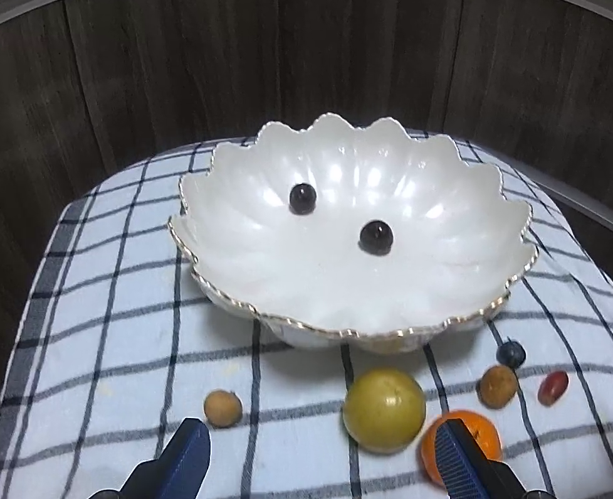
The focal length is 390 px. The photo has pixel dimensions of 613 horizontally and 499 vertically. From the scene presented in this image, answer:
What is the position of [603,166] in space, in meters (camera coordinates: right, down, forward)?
(0.477, -0.165, 0.487)

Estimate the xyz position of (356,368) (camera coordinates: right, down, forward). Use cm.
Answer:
(3.4, 7.9, 24.8)

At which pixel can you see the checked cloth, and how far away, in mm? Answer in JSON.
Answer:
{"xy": [108, 349], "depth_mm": 258}

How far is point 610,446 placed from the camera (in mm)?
182

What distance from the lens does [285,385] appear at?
0.786 ft

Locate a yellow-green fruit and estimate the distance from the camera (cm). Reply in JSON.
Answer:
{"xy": [383, 412], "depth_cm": 18.5}

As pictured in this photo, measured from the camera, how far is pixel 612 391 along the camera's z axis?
0.702ft

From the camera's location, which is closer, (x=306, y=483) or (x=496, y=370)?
(x=306, y=483)

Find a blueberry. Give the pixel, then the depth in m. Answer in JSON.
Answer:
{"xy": [510, 354], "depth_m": 0.240}

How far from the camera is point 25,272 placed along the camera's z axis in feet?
1.64

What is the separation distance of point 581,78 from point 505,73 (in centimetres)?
12.8

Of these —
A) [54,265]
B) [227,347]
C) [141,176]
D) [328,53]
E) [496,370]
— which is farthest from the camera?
[328,53]

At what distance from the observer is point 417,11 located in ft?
1.82

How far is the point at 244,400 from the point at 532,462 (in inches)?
7.61

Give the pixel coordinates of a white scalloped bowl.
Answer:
[264,299]

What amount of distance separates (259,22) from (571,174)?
2.132ft

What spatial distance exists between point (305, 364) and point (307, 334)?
6.4 centimetres

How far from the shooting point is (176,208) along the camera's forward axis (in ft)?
1.29

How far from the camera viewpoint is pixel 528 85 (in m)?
0.51

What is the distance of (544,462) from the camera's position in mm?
183

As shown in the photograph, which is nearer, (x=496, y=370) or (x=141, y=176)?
(x=496, y=370)
